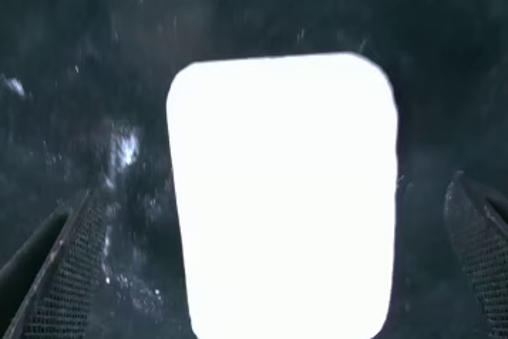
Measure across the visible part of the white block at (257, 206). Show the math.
Physical size ~ 5.7 cm
Opposite edges: (178, 211), (393, 198)
Size in the image = sqrt((393 - 178)**2 + (211 - 198)**2) = 215 px
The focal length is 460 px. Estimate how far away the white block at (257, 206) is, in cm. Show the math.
Depth = focal length * physical size / size in the image = 460 * 5.7 / 215 = 12.2 cm
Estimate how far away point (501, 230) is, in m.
0.097
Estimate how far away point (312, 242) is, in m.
0.126
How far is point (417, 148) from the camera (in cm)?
13.8
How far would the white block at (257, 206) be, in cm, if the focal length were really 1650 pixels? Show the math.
Depth = focal length * physical size / size in the image = 1650 * 5.7 / 215 = 43.7 cm
